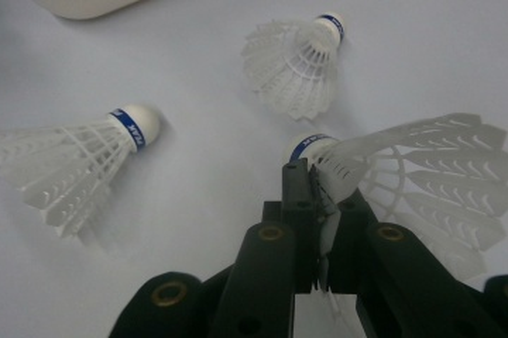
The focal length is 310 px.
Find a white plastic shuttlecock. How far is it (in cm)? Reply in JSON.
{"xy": [289, 52], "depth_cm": 21.9}
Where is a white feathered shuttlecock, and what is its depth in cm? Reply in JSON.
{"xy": [455, 171], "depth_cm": 13.2}
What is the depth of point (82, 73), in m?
0.203
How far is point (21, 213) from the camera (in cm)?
17.2
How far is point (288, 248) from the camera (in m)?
0.068
